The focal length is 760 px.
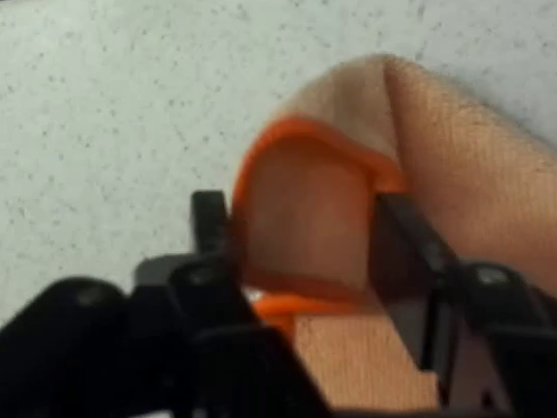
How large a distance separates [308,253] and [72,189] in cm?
12.8

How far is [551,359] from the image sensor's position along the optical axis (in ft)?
0.347

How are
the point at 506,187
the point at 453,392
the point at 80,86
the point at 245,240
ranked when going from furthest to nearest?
the point at 80,86, the point at 506,187, the point at 245,240, the point at 453,392

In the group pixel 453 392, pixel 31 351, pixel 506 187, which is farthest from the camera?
pixel 506 187

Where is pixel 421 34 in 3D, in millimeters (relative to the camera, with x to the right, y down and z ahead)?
(40, -50, 223)

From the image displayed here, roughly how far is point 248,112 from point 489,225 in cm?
8.0

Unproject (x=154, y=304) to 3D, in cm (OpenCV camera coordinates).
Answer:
(-2.1, 1.6, 12.6)

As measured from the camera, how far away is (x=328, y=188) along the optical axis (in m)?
0.174

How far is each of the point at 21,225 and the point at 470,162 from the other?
0.164m

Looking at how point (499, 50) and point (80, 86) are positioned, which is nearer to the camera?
point (499, 50)

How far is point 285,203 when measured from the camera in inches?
6.63

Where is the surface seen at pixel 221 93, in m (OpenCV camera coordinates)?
(-0.019, -0.037, 0.246)

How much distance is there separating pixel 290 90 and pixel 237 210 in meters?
0.083

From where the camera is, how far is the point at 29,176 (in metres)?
0.275

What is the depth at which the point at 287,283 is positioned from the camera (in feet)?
0.559

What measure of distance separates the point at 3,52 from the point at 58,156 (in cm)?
4.6

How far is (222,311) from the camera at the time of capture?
4.64 inches

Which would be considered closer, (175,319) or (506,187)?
(175,319)

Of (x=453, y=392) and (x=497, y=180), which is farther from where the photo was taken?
(x=497, y=180)

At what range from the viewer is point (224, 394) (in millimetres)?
94

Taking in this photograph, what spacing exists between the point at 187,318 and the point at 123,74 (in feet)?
0.524

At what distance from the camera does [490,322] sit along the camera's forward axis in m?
0.117

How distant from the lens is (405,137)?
0.689ft
